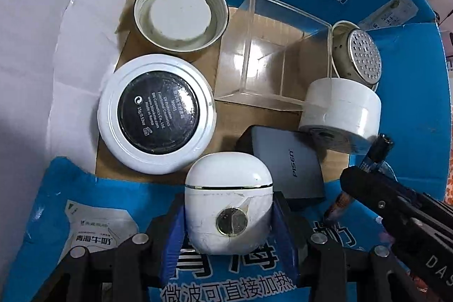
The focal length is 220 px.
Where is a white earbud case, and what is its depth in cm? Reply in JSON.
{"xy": [228, 199], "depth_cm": 9.8}
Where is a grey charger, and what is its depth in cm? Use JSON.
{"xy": [286, 167], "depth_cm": 13.9}
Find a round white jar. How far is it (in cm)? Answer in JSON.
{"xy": [156, 117], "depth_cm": 12.2}
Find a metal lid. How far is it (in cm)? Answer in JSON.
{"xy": [181, 16], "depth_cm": 12.7}
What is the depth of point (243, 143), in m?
0.152
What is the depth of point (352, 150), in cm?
16.0
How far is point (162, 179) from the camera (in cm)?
14.6
